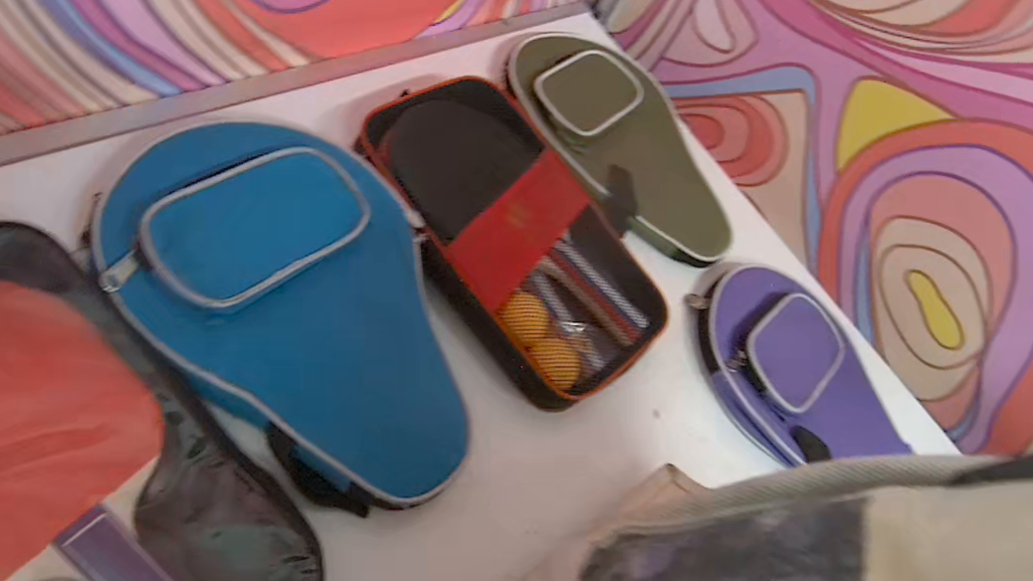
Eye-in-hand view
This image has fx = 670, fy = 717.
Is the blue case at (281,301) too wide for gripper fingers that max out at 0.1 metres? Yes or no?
yes
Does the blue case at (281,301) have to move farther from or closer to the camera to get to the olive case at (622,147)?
farther
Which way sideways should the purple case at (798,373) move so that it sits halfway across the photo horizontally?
left
